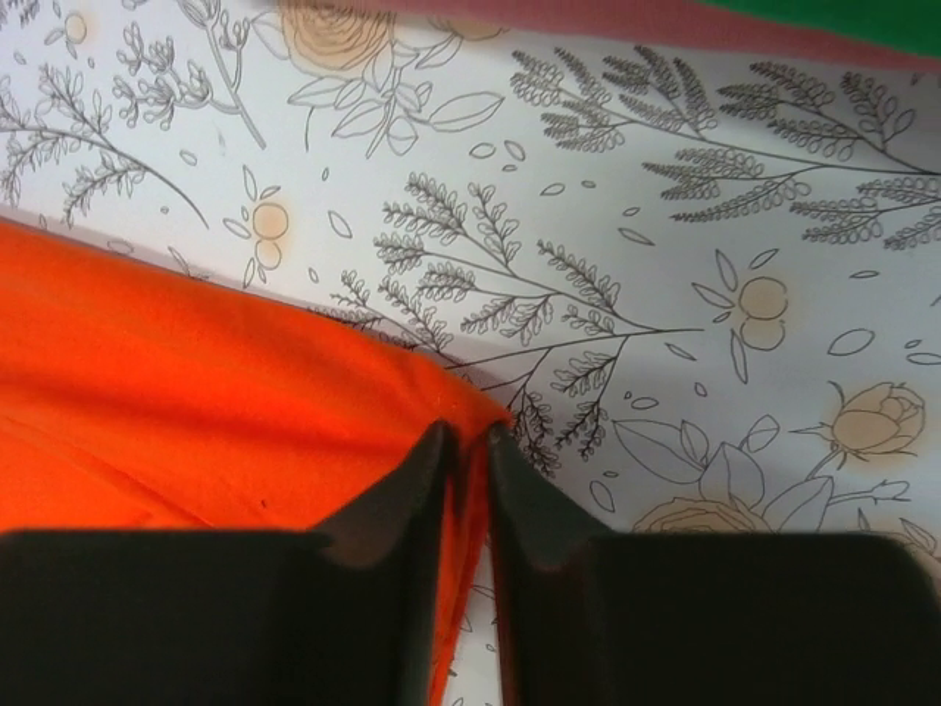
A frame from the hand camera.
Fingertips to the orange cloth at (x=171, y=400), what's the distance?
[A] 0.06 metres
[B] 0.10 metres
B
